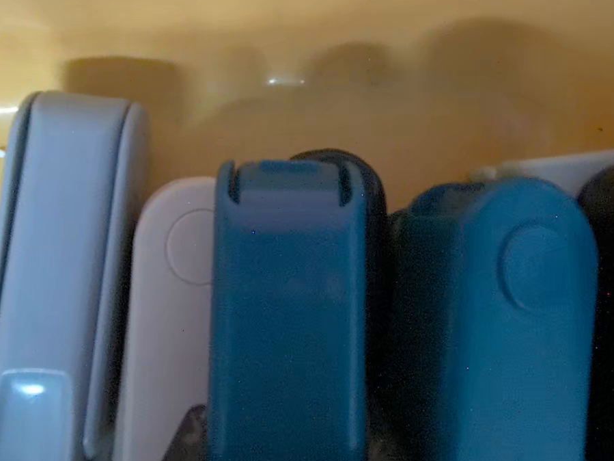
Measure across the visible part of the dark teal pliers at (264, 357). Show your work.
Real size ≈ 2.6 cm
Opposite edges: (210, 355), (366, 361)
Size in pixels = √((366 − 210)² + (361 − 355)²) = 156 px
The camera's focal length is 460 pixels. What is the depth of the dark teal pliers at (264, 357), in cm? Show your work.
Depth = focal length × real size ÷ size in pixels = 460 × 2.6 ÷ 156 = 7.7 cm
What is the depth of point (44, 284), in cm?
9.8
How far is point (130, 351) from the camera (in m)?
0.10
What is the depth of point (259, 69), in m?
0.14
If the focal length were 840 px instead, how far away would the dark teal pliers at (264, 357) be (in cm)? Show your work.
Depth = focal length × real size ÷ size in pixels = 840 × 2.6 ÷ 156 = 14.0 cm
